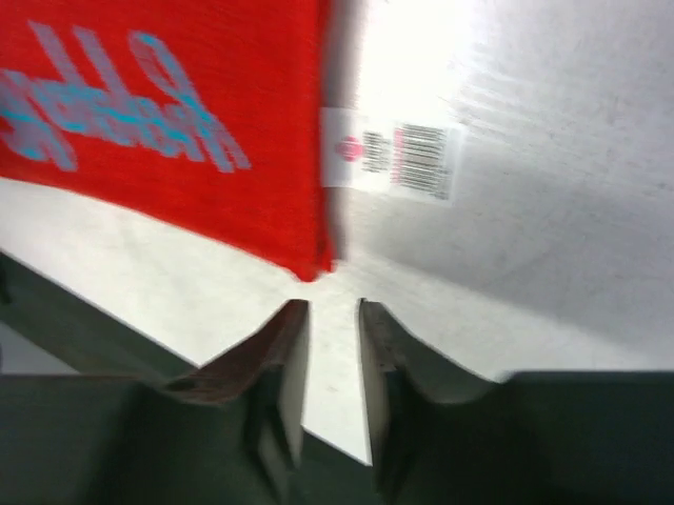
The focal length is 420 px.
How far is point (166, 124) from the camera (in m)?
0.18
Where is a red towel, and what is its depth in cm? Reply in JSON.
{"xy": [166, 109], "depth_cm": 17.6}
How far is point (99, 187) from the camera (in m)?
0.23
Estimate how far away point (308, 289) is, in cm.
20.1
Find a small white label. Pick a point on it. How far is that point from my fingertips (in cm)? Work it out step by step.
Where the fingertips would meet: at (326, 303), depth: about 14.9 cm
Small white label: at (375, 155), depth: about 14.8 cm
Ahead = object depth - fingertip depth = 14.8 - 14.9 = -0.1 cm
Right of the fingertips: about 1.7 cm
Down from the fingertips: about -5.3 cm
Total distance = sqrt(ahead^2 + right^2 + down^2) = sqrt((-0.1)^2 + 1.7^2 + (-5.3)^2) = 5.6 cm
